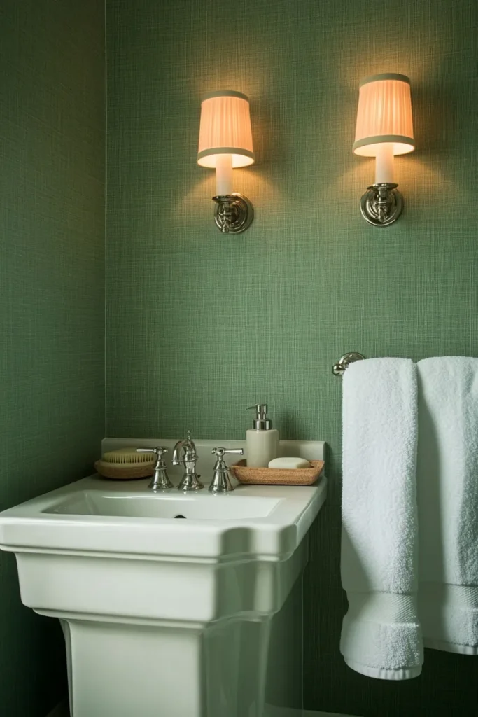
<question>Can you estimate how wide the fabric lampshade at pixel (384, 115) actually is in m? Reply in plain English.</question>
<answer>The real-world width of the fabric lampshade at pixel (384, 115) is close to 0.12 metres.</answer>
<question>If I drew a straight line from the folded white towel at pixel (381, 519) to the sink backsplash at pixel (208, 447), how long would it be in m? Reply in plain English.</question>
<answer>The distance of the folded white towel at pixel (381, 519) from the sink backsplash at pixel (208, 447) is about 0.50 metres.</answer>
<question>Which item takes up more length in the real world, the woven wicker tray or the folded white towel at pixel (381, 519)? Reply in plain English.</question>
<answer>Judging true size, the larger of the woven wicker tray and the folded white towel at pixel (381, 519) is the folded white towel.</answer>
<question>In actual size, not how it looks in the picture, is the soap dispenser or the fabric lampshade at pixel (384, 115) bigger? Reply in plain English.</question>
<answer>Between the soap dispenser and the fabric lampshade at pixel (384, 115), the physically larger object is the fabric lampshade.</answer>
